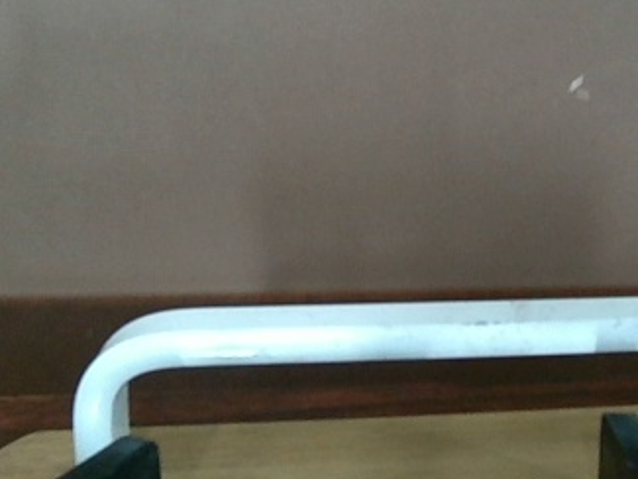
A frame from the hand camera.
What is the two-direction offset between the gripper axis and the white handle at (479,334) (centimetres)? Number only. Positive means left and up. [-2.1, +3.1]
